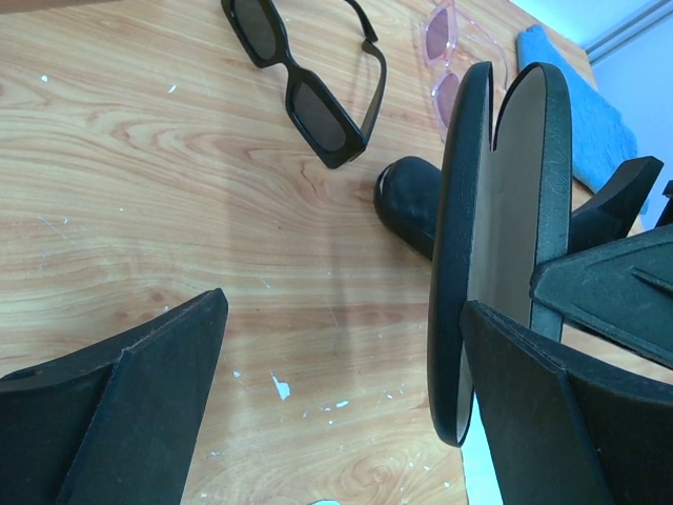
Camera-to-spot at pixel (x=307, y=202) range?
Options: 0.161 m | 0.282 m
0.282 m

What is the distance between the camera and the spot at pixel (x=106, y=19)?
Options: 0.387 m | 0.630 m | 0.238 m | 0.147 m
0.238 m

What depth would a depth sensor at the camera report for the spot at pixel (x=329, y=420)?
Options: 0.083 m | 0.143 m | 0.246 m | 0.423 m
0.246 m

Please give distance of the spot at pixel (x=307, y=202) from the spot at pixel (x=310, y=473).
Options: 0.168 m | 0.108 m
0.168 m

